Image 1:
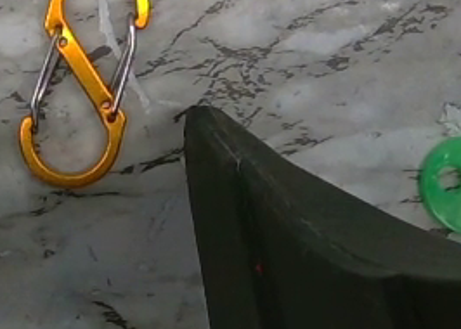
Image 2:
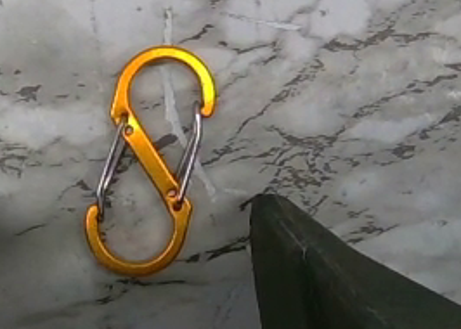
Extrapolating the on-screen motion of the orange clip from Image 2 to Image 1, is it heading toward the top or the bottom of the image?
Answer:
The top
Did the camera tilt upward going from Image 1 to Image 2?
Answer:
Yes
